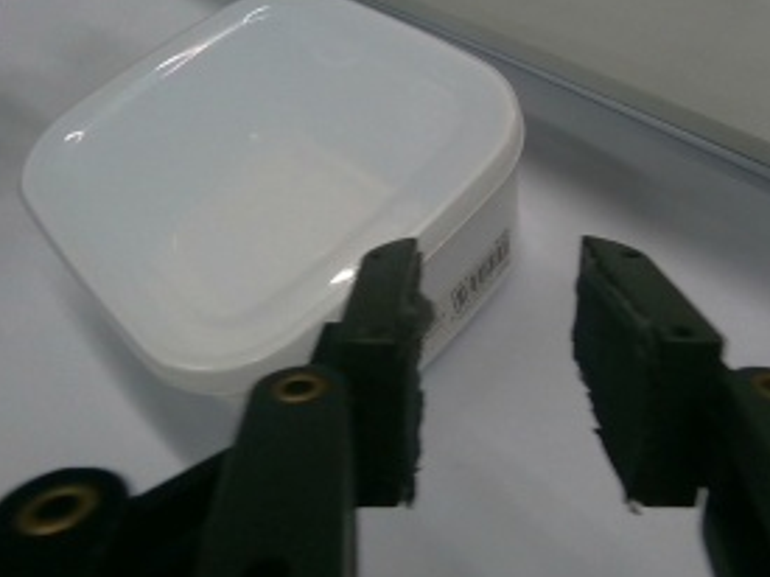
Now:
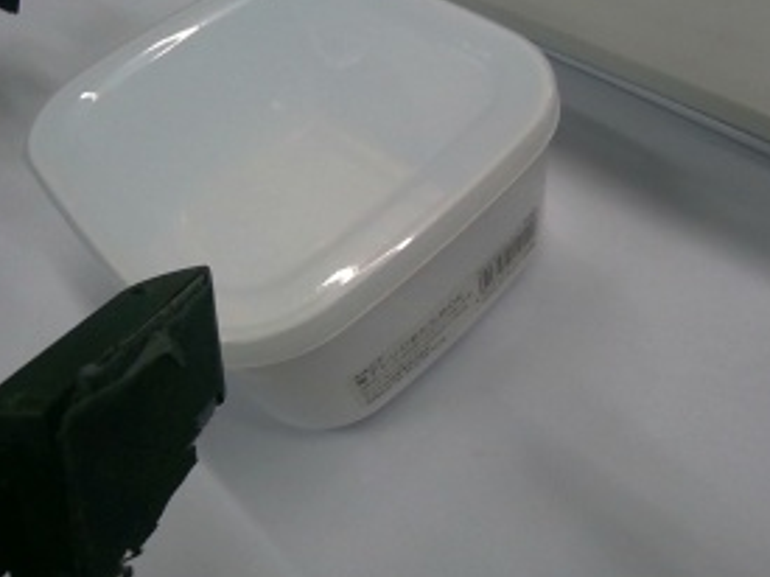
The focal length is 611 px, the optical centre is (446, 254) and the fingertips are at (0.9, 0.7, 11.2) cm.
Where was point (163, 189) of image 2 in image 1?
[149, 222]
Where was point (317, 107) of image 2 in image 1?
[295, 137]
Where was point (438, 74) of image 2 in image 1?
[409, 102]
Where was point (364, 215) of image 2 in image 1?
[344, 237]
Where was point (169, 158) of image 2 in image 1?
[154, 192]
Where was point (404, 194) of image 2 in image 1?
[386, 212]
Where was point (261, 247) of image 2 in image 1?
[250, 272]
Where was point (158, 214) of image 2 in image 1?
[145, 240]
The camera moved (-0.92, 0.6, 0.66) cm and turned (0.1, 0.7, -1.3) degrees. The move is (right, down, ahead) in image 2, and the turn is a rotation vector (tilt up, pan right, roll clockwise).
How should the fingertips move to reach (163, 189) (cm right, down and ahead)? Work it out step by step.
In image 1: (149, 222)
Lens distortion: small
Corrected for the turn = (149, 222) rotated by (-0.1, -0.7, 1.3) degrees = (141, 216)
Shift in y = 216 - 189 = 27 px
Pixels from centre = 216 - 254 = -38 px
Depth = (focal length * move down - pixels from centre * move ahead) / shift = (611 * 0.6 - (-38) * 0.66) / 27 = (366.6 - (-25.08)) / 27 = 391.68 / 27 = 14.5 cm
Right of the camera = (x - centre x) * depth / focal length = (163 - 446) * 14.5 / 611 = -6.7 cm
Down from the camera = (y - centre y) * depth / focal length = (189 - 254) * 14.5 / 611 = -1.5 cm
From the fingertips = (right, down, depth) - fingertips = (-6.7, -1.5, 14.5) - (0.9, 0.7, 11.2) = (-7.6, -2.2, 3.3) cm
Between the fingers? no
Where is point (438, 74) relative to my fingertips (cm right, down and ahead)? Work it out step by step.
In image 1: (409, 102)
Lens distortion: small
Corrected for the turn = (409, 102) rotated by (-0.1, -0.7, 1.3) degrees = (405, 102)
Shift in x = 405 - 438 = -33 px
Pixels from centre = 405 - 446 = -41 px
Depth = (focal length * move right - pixels from centre * move ahead) / shift = (611 * (-0.92) - (-41) * 0.66) / (-33) = (-562.12 - (-27.06)) / (-33) = -535.06 / (-33) = 16.2 cm
Right of the camera = (x - centre x) * depth / focal length = (438 - 446) * 16.2 / 611 = -0.2 cm
Down from the camera = (y - centre y) * depth / focal length = (74 - 254) * 16.2 / 611 = -4.8 cm
From the fingertips = (right, down, depth) - fingertips = (-0.2, -4.8, 16.2) - (0.9, 0.7, 11.2) = (-1.1, -5.5, 5.0) cm
Between the fingers? no
